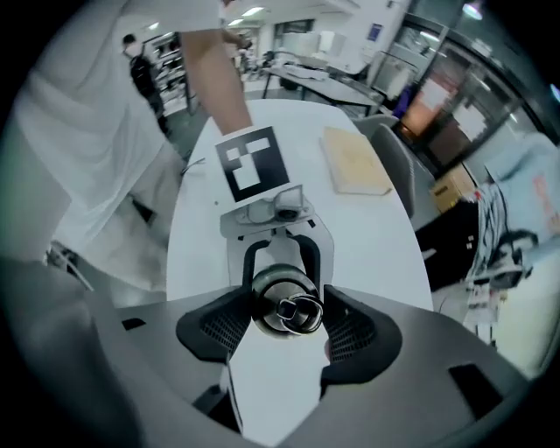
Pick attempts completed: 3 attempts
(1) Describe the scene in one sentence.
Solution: A gripper with two dark ridged fingers is at a metallic cylindrical object on a white table, with a black-and-white square marker, a yellowish book-like item and people nearby in an indoor workspace.
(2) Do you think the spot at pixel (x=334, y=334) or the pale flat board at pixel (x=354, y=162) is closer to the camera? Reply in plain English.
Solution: The spot at pixel (x=334, y=334) is in front.
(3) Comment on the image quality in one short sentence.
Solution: The wide-angle view is distorted and somewhat soft, with dark corners.
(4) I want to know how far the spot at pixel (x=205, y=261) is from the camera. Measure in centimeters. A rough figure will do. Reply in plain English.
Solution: It's 21 centimeters away.
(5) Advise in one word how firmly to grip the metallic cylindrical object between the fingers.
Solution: Gently
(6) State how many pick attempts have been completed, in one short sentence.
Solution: 3 attempts have been completed.
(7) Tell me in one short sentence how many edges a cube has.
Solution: A cube has 12 edges.
